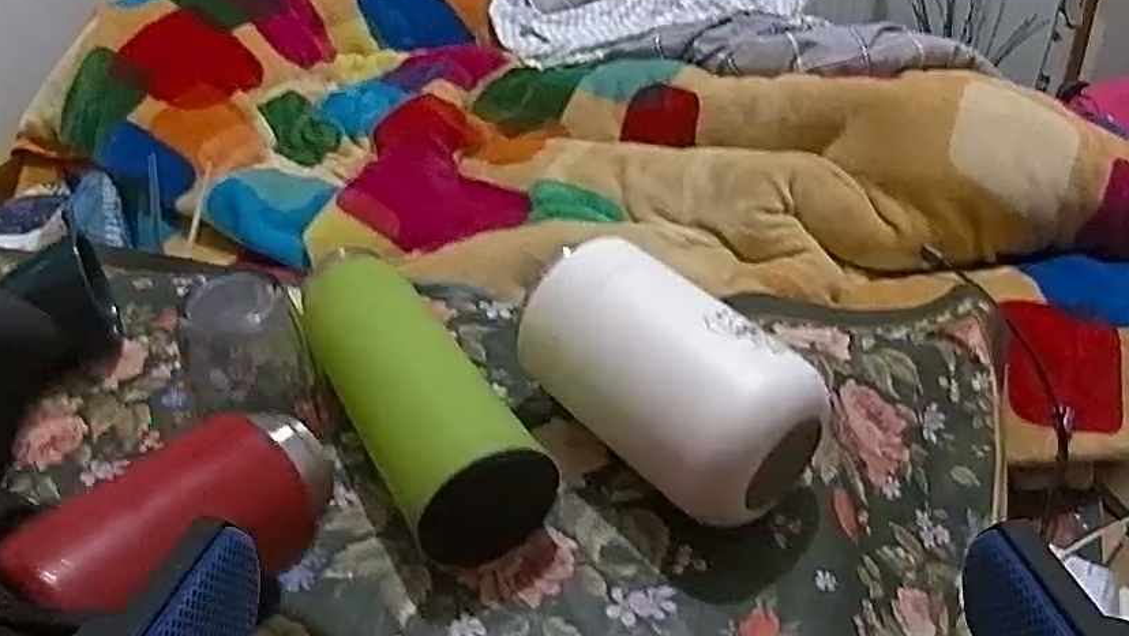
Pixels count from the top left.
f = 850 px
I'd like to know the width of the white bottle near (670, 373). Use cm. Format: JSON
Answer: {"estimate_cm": 8.1}
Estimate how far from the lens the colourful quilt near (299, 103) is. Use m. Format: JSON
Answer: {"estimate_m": 0.917}
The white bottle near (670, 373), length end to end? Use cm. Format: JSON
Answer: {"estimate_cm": 14.6}
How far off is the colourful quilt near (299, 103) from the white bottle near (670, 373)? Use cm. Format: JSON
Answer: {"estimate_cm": 72.8}
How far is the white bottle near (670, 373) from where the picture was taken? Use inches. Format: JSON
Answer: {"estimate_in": 13.7}
